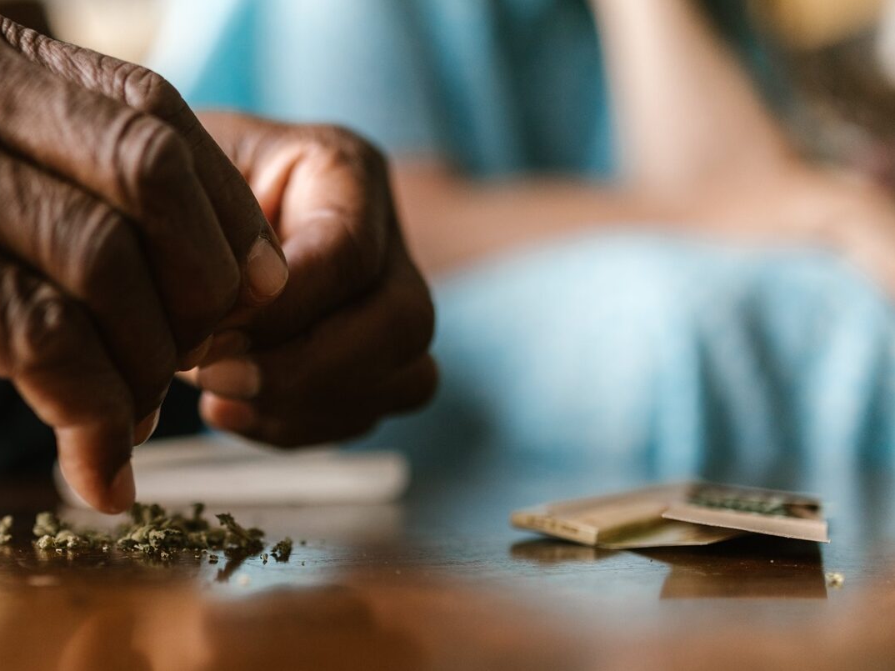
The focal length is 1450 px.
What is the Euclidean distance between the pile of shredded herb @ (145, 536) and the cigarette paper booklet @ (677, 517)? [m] Just about 0.122 m.
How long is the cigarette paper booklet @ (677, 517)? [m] Probably 0.073 m.
